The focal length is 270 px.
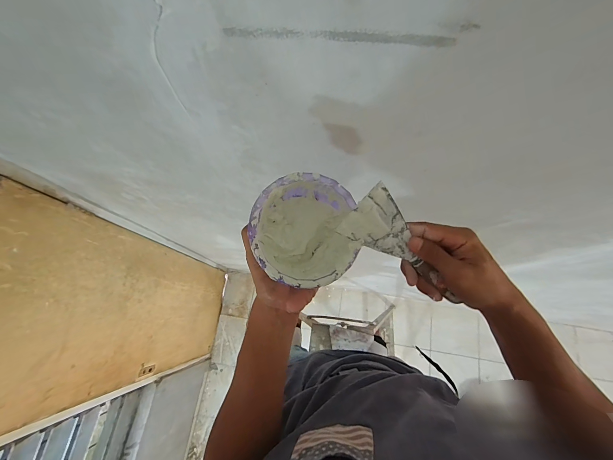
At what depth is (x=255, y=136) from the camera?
42.1 cm

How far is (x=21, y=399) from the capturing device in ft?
2.743

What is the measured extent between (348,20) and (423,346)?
2.715 metres

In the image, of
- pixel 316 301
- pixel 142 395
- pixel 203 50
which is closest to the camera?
pixel 203 50

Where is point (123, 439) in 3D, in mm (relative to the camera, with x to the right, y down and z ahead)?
(-979, 1120, 1434)

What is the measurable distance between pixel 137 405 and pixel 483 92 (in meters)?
2.034

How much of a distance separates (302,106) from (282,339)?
0.297 meters

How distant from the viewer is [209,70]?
30.5cm

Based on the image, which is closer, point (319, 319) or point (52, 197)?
point (52, 197)

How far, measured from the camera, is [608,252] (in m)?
0.723

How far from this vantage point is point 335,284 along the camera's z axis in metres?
2.490

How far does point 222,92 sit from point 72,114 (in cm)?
31.5

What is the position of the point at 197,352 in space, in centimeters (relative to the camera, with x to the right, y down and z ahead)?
(-82.4, 92.2, 202.6)

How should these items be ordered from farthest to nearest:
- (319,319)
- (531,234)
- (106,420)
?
(106,420)
(319,319)
(531,234)

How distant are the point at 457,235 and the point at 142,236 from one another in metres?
1.378

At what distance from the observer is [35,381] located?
0.872 meters

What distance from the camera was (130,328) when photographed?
129.9 cm

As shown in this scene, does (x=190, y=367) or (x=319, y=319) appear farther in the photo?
(x=190, y=367)

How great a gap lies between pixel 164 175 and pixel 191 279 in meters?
1.364

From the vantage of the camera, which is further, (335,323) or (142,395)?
(142,395)

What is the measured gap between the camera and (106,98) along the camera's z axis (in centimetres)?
39.5

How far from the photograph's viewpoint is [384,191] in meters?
0.288

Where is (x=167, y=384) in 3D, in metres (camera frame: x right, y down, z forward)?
(-0.864, 0.959, 1.665)
